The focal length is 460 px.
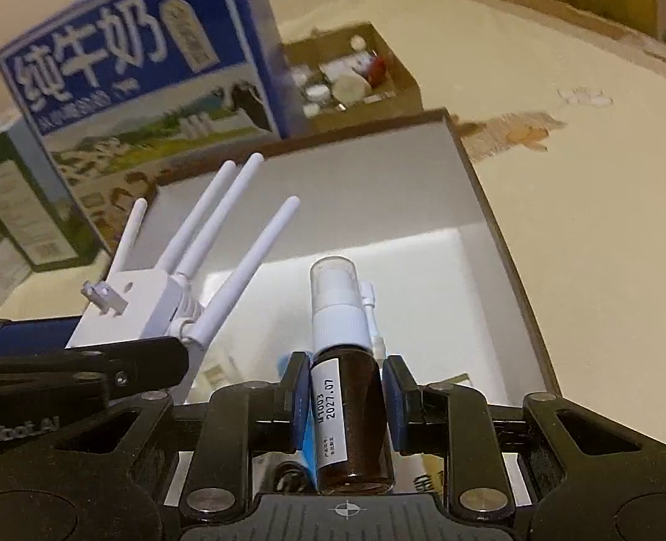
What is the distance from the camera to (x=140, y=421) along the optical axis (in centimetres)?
7.9

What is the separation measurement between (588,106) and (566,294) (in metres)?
0.315

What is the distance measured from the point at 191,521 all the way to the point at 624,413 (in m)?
0.290

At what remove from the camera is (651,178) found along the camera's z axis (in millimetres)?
385

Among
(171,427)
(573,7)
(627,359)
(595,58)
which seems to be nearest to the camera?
(171,427)

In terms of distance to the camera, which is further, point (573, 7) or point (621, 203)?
point (573, 7)

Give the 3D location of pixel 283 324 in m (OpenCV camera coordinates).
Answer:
(-0.040, 0.044, 0.376)

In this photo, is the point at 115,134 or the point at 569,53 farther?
the point at 569,53

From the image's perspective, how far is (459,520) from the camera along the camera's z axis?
2.20 inches

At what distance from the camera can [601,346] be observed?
0.288 meters

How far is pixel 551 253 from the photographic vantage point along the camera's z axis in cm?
35.9

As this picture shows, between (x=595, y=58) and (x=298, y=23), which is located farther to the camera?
(x=298, y=23)

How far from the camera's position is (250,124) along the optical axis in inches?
13.61

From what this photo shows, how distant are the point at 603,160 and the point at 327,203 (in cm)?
29.8

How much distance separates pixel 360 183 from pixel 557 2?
2.466 feet

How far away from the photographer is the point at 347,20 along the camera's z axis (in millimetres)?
935

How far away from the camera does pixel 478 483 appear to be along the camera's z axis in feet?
0.204

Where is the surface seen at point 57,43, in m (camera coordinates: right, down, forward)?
(-0.219, -0.176, 0.287)

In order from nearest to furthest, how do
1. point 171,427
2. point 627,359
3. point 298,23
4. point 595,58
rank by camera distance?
point 171,427 → point 627,359 → point 595,58 → point 298,23

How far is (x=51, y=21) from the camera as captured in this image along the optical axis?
0.276 meters

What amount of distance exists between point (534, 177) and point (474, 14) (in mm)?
573

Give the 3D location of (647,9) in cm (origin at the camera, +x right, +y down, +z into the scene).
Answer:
(56.4, -46.7, 59.7)

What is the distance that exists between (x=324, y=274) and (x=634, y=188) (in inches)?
14.92
